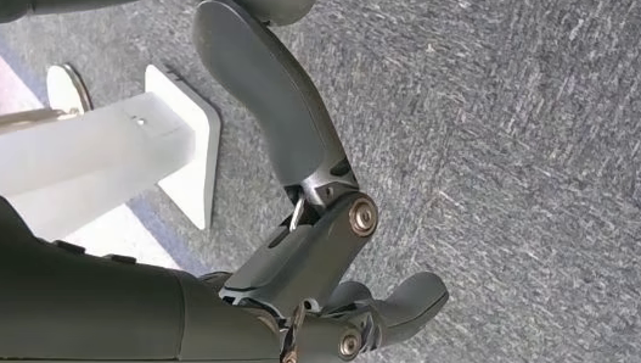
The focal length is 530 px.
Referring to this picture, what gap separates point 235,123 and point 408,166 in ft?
1.709

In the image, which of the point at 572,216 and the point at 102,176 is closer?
the point at 572,216

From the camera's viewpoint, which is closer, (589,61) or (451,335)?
(589,61)

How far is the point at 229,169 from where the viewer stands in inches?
52.30

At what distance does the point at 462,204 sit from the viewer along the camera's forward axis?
81.8 centimetres

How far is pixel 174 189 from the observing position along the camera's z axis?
1.491m

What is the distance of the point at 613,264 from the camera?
0.661 metres

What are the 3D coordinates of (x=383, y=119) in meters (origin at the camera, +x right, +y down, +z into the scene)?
(0.108, -0.103, 0.895)

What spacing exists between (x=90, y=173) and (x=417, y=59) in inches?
29.72

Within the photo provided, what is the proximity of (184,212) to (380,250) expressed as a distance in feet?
2.630

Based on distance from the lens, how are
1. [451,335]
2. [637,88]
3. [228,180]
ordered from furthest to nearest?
1. [228,180]
2. [451,335]
3. [637,88]

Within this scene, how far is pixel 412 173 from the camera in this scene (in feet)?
2.871

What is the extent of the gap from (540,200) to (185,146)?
35.17 inches

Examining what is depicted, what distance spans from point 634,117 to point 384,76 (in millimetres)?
384

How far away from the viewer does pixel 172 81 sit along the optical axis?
1368 millimetres

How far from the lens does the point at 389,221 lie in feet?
3.107

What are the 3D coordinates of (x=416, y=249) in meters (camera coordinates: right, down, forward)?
(0.170, 0.120, 0.913)

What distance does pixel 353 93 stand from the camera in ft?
3.052

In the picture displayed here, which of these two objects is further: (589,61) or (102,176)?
(102,176)

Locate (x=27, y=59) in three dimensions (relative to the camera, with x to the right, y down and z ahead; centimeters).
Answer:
(-131.0, -54.4, 240.6)

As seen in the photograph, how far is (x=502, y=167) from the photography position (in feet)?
2.453

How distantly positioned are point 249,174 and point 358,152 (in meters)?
0.386

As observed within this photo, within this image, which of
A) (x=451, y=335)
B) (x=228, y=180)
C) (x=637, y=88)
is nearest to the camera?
(x=637, y=88)
